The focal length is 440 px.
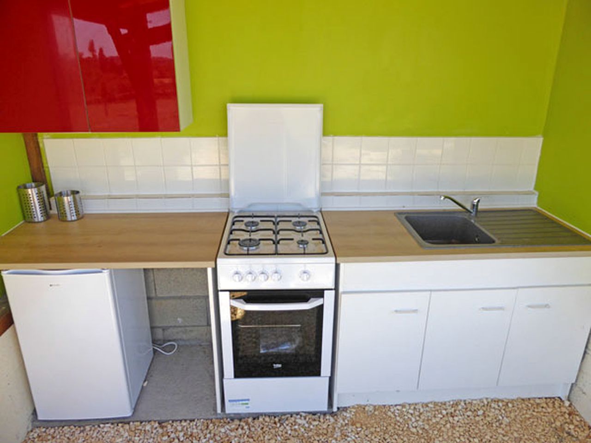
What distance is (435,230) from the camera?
256 cm

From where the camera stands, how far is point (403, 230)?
230 centimetres

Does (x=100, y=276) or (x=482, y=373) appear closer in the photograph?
(x=100, y=276)

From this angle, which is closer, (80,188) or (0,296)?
(0,296)

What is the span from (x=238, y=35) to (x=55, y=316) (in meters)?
1.66

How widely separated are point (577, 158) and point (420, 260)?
1.08 metres

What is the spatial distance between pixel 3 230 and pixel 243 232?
3.93ft

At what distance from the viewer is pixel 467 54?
2.41 metres

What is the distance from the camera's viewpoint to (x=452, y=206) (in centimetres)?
262

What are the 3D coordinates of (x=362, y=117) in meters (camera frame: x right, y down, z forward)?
(0.38, -0.59, 2.49)

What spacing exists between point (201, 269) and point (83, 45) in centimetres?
135

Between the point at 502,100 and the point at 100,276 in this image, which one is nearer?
the point at 100,276

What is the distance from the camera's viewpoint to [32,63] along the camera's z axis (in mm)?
1904

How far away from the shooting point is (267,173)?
2.44 metres

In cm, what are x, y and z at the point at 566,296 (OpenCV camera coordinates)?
(135, 37, 217)

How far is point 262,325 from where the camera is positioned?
2.07 m

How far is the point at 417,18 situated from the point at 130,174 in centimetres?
180

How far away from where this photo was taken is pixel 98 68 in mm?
1938

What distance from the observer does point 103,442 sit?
2156mm

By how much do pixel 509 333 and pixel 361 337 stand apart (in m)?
0.77

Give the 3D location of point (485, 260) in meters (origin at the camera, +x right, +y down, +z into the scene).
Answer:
(0.90, 0.18, 2.06)
